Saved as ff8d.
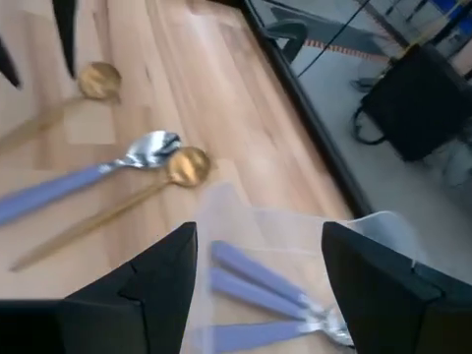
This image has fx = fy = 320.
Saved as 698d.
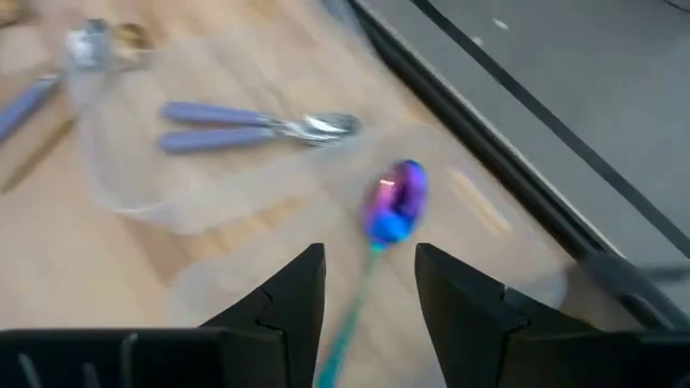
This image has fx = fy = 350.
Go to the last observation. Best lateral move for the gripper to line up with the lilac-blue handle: left.
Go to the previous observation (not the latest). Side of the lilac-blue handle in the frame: left.
